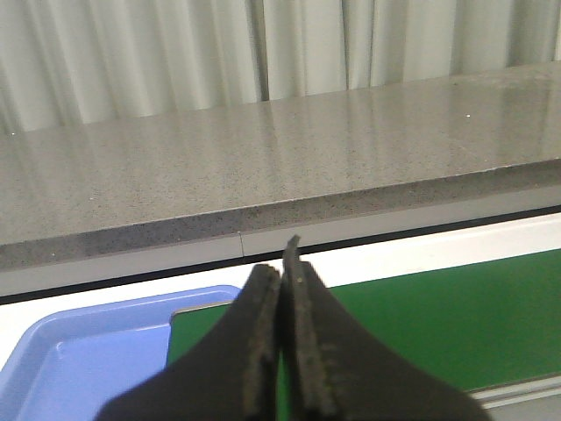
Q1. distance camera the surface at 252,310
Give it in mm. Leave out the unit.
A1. 90

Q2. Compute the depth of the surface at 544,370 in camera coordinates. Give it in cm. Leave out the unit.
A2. 33.6

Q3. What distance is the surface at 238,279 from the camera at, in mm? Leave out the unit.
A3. 600

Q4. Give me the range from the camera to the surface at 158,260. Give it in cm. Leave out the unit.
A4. 61.8

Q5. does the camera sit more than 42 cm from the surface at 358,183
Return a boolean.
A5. True

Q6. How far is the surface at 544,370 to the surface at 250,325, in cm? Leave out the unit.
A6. 34.8

